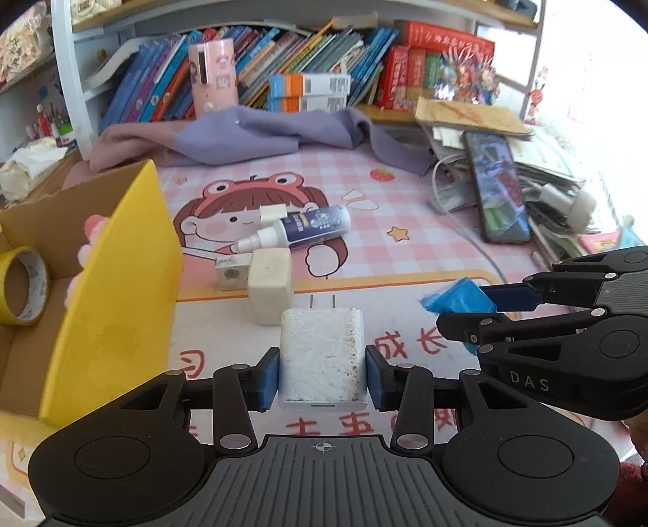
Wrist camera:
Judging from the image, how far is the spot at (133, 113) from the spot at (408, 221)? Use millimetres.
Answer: Approximately 610mm
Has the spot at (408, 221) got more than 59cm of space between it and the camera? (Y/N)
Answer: N
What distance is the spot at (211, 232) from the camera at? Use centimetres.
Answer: Approximately 32.6cm
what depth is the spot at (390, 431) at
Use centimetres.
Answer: Approximately 18.9cm
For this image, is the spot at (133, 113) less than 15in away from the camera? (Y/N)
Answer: N
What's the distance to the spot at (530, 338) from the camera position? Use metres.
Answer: Approximately 0.109m
